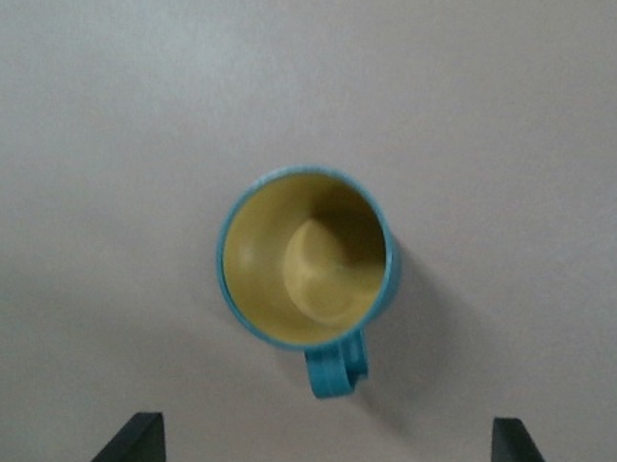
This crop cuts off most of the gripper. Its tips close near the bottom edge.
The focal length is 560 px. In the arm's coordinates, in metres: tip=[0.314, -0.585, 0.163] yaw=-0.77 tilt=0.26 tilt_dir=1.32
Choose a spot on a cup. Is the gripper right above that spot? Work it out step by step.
Cup: pixel (307, 248)
Where the gripper would land: (386, 378)
Offset right in the picture ≈ -0.047 m
Offset up in the picture ≈ 0.080 m
Picture right, in the arm's axes = (cos(yaw), sin(yaw)) = (cos(-0.77), sin(-0.77)) = (0.718, -0.696)
Picture up, in the arm's axes = (-sin(yaw), cos(yaw)) = (0.696, 0.718)
Move = offset right * picture right + offset up * picture up = -0.047 * (0.718, -0.696) + 0.080 * (0.696, 0.718) = (0.022, 0.090) m
Target = tip + move = (0.314, -0.585) + (0.022, 0.090) = (0.336, -0.495) m
Distance to move = sqrt(0.022^2 + 0.090^2) = 0.093 m
Lined up (within 0.02 m)? 0.093 >= 0.02, so no
